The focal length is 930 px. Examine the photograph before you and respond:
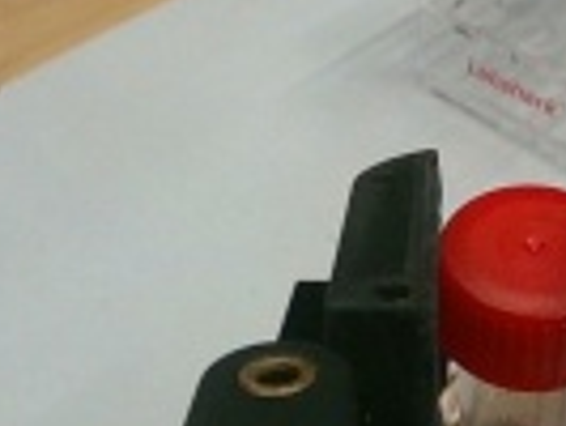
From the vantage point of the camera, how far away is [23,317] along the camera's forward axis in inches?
10.78

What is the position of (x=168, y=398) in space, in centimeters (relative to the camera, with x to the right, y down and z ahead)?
(-2.9, 4.8, 24.9)

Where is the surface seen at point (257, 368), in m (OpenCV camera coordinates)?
(-0.002, 0.011, 0.069)

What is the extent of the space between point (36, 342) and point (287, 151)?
9.9 cm

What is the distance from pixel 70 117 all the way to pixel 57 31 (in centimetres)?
9.0

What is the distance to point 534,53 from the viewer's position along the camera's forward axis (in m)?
0.296

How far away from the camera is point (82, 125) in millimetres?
331

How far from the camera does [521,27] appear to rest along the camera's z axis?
301 millimetres

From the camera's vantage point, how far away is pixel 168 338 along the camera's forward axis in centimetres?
26.2

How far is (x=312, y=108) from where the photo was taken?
327 millimetres

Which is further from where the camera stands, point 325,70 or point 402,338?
point 325,70

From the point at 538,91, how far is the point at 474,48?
0.027 metres

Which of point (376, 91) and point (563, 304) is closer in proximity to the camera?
point (563, 304)

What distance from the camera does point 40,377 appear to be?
25.8 cm

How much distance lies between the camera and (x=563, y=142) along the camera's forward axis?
0.978ft

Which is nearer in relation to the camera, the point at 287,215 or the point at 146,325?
the point at 146,325

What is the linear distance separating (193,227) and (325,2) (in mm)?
130
